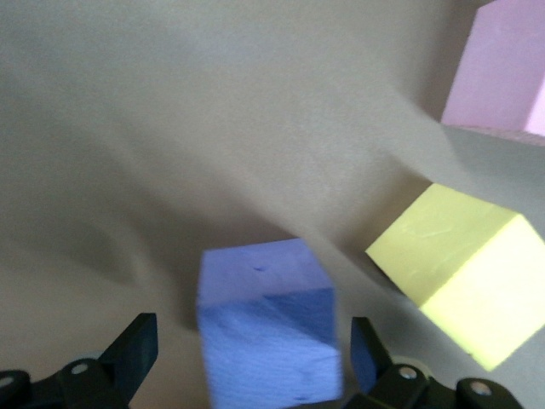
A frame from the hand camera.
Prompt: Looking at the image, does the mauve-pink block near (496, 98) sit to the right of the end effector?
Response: Yes

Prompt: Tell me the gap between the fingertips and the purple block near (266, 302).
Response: 4 centimeters

